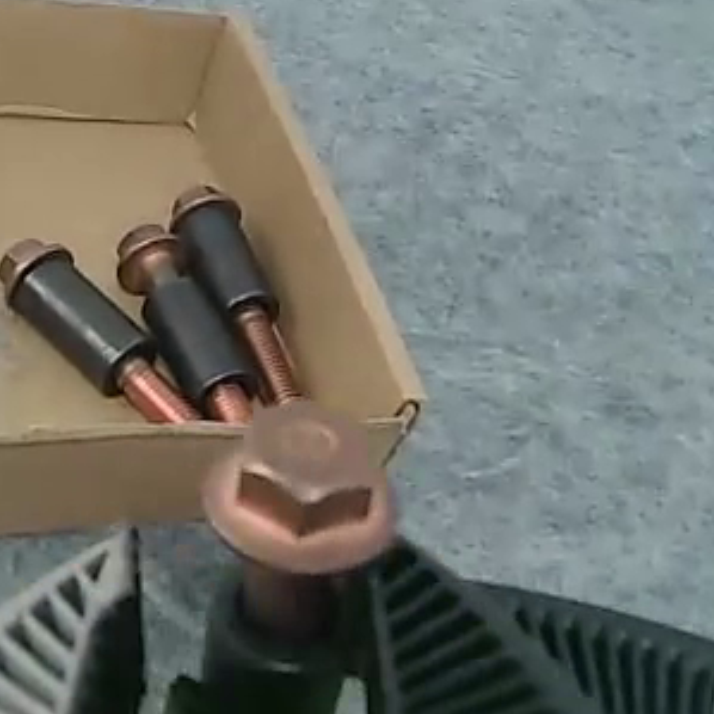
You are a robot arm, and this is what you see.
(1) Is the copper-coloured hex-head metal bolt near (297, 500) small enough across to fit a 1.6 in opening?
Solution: yes
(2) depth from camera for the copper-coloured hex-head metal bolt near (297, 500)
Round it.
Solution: 4 in
